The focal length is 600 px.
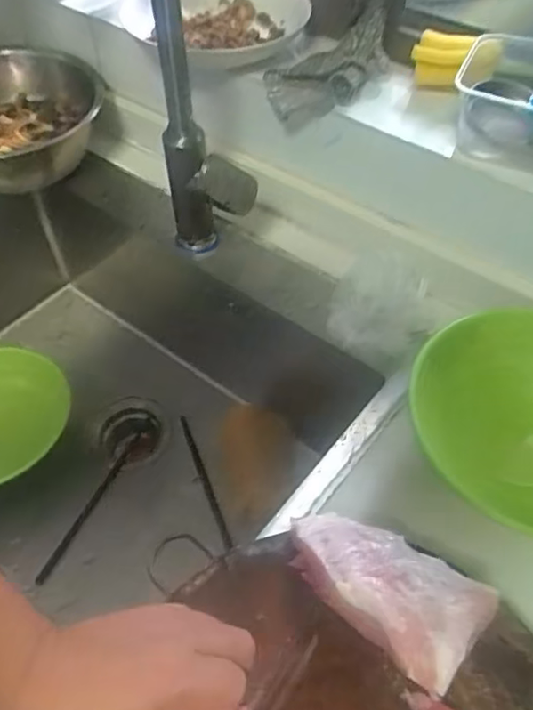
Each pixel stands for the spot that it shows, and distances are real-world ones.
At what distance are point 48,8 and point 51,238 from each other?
0.968 feet

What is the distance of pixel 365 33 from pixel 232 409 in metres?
0.444

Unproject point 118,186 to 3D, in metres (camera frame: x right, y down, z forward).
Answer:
(-0.185, -0.212, 0.745)

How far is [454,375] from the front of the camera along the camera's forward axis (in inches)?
19.38

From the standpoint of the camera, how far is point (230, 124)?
0.679 metres

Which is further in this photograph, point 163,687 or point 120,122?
point 120,122

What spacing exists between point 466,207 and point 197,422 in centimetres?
41.1

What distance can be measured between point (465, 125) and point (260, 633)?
435 millimetres

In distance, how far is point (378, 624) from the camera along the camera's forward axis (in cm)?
35.6

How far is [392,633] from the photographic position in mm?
349

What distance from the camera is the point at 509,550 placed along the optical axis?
0.448 metres

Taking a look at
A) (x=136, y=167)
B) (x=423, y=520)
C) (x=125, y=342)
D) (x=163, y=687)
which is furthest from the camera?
(x=125, y=342)

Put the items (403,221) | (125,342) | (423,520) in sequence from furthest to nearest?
1. (125,342)
2. (403,221)
3. (423,520)

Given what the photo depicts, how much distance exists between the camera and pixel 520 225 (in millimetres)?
519

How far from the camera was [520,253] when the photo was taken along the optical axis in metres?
0.541

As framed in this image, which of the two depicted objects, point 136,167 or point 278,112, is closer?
point 278,112

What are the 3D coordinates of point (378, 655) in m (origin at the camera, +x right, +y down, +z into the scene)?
(0.070, 0.187, 0.377)

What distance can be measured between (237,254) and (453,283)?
0.792 feet

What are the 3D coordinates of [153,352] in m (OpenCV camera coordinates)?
(-0.160, -0.004, 0.844)

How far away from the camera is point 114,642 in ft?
1.065

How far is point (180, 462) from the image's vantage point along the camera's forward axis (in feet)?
2.431

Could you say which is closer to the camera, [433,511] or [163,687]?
[163,687]

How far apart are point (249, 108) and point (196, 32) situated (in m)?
0.113
